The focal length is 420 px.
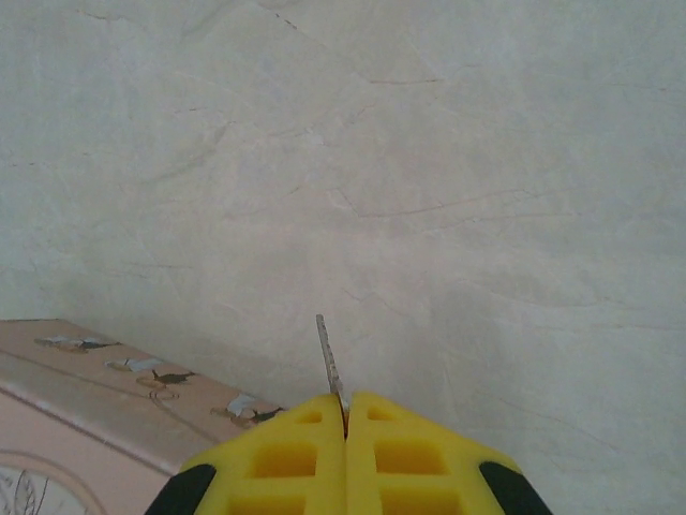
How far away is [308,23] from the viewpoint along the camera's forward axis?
226 millimetres

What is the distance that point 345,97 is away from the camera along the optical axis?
214mm

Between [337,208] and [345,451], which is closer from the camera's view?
[345,451]

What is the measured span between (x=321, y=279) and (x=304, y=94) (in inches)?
3.85

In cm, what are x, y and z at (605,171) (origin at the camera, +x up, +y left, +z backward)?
(3.7, -11.3, -17.7)

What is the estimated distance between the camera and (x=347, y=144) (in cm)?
21.1

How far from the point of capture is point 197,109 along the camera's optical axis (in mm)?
239

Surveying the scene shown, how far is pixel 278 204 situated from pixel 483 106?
110mm

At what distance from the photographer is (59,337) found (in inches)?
8.24

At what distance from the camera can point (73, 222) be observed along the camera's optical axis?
25.4 cm

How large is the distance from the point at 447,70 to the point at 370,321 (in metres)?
0.126

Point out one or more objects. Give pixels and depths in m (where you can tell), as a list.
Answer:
- key (329, 359)
- tin (64, 386): 0.153 m

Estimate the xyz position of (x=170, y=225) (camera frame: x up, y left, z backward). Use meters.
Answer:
(0.018, 0.093, -0.234)

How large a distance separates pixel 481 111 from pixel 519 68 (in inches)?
1.01

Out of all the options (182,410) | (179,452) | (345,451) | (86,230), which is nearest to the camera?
(345,451)

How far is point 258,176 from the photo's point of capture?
0.223 meters

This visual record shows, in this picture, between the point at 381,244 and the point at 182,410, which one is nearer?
the point at 182,410

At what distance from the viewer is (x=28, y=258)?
26.0 cm
